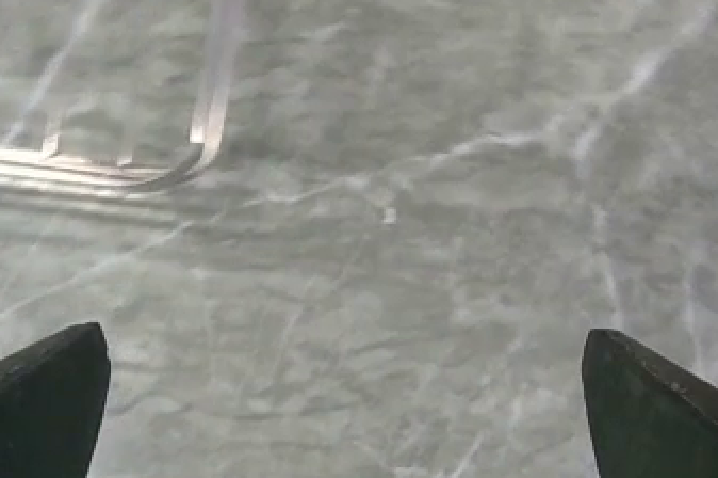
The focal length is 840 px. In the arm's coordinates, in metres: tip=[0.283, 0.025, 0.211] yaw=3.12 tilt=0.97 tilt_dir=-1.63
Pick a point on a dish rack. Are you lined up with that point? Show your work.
Dish rack: at (1, 137)
Where the gripper would land if lowered vertically: (338, 332)
Offset right in the image ≈ -0.142 m
Offset up in the image ≈ 0.082 m
Image right, in the arm's axes = (cos(yaw), sin(yaw)) = (cos(3.12), sin(3.12)) = (-1.000, 0.022)
Image up, in the arm's axes = (-sin(yaw), cos(yaw)) = (-0.022, -1.000)
Move = offset right * image right + offset up * image up = -0.142 * (-1.000, 0.022) + 0.082 * (-0.022, -1.000) = (0.140, -0.085) m
New position = tip + move = (0.283, 0.025) + (0.140, -0.085) = (0.423, -0.060) m
Length of the move = sqrt(0.140^2 + (-0.085)^2) = 0.164 m
Lined up (within 0.02 m)? 0.164 >= 0.02, so no
